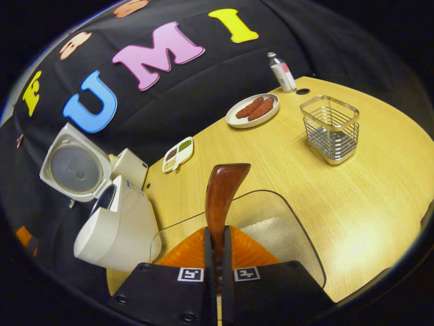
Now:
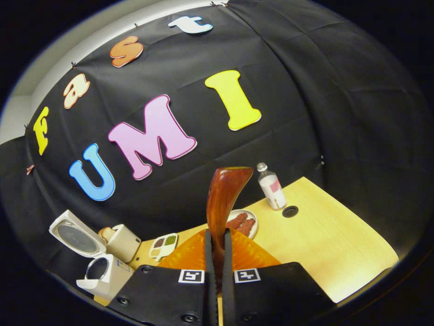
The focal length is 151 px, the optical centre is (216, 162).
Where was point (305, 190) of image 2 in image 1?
[309, 81]
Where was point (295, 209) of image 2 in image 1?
[307, 90]
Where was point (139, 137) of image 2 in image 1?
[147, 52]
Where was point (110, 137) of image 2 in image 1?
[114, 60]
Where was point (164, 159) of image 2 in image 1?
[173, 65]
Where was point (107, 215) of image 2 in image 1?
[107, 144]
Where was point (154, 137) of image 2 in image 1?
[162, 49]
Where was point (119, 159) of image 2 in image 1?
[123, 75]
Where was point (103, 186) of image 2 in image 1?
[102, 110]
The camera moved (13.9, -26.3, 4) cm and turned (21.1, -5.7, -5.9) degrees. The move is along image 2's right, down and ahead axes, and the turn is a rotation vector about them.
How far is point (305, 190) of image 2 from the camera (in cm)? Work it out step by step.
In image 1: (309, 81)
Lens distortion: too large to triangulate
Estimated depth ≈ 47.5 cm
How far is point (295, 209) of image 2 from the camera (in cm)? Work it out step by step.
In image 1: (307, 90)
Lens distortion: too large to triangulate
Estimated depth ≈ 42.3 cm
